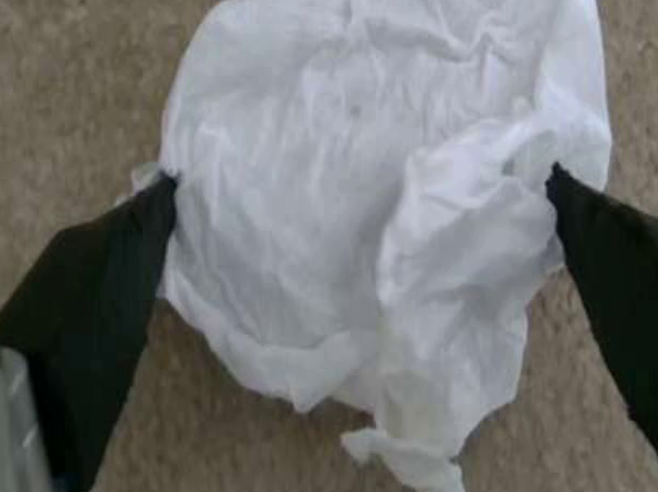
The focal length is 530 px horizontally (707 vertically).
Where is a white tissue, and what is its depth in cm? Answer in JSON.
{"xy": [373, 111], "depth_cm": 13.5}
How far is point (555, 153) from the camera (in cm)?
13.7
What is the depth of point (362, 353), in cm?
12.7
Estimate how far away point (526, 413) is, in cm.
13.4
